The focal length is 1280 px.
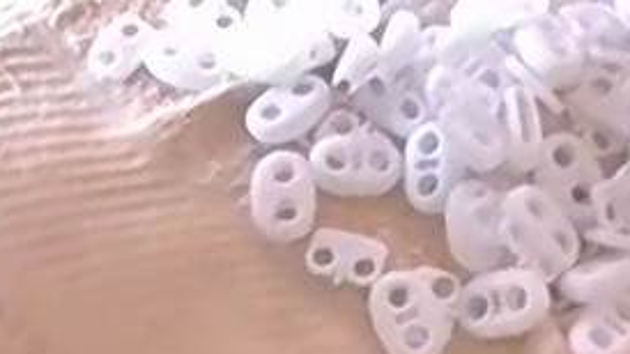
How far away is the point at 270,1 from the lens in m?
0.332

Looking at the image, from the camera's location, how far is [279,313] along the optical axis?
29.6cm

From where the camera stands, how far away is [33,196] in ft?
1.024

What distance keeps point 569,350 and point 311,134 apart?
0.268ft

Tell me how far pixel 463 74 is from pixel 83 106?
0.095 meters

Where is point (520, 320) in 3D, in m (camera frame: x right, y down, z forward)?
(0.046, 0.032, 0.288)

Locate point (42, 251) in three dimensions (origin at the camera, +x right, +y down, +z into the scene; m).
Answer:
(-0.064, 0.018, 0.304)

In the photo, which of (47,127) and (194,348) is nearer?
(194,348)

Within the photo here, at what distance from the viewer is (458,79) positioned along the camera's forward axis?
306 millimetres

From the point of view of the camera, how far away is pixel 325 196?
0.308 metres

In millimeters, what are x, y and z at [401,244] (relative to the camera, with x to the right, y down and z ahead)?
(20, 16, 304)

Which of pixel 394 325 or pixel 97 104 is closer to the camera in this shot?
pixel 394 325

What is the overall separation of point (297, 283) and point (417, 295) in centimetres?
2.8

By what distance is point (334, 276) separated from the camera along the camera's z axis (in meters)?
0.299

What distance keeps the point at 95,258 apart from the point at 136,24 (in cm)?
6.5

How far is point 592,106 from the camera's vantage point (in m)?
0.311

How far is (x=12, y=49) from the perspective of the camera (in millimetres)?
328

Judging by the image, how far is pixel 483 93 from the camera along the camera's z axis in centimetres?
30.5

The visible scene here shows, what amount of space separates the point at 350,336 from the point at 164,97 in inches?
3.08

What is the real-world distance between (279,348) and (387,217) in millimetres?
41
